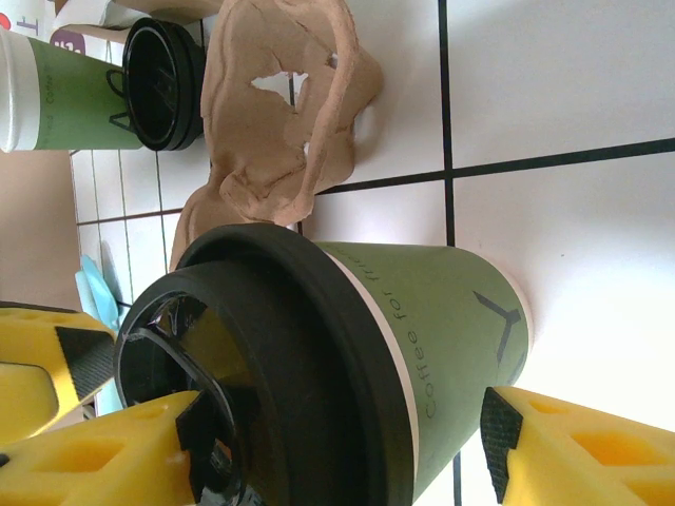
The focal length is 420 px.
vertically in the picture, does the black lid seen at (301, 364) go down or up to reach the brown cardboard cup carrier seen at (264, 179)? up
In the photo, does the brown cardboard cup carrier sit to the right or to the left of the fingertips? left
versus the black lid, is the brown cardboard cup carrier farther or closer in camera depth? farther
